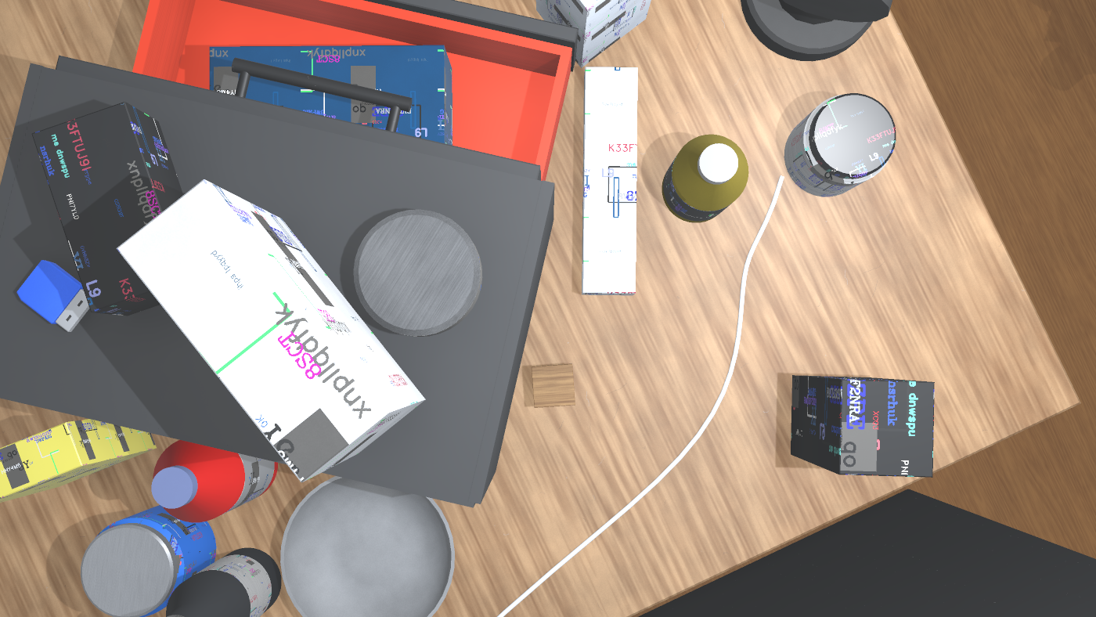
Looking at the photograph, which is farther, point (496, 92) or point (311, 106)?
point (496, 92)

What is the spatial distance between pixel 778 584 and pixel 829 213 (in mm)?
802

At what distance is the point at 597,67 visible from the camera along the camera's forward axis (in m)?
1.086

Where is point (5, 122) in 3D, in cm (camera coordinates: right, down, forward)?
(-48.5, -16.6, 112.5)

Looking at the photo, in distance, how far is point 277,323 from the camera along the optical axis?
675 millimetres

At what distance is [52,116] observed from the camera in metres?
0.879

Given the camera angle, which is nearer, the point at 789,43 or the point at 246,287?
the point at 246,287

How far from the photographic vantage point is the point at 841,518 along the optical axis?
6.457 feet

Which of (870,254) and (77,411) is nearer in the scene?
(77,411)

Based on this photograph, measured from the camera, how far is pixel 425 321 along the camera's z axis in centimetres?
83.8

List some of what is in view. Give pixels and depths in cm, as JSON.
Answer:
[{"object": "box", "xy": [66, 455], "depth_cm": 93.6}]

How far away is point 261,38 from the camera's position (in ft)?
3.660

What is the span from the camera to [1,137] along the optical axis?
112.4 cm

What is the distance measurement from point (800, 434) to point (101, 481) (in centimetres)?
61.3

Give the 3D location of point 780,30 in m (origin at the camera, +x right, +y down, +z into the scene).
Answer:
(0.202, -0.241, 1.092)

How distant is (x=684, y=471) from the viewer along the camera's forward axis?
3.650 feet

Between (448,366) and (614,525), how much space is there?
310 millimetres

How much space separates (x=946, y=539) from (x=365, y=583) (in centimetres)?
83.3
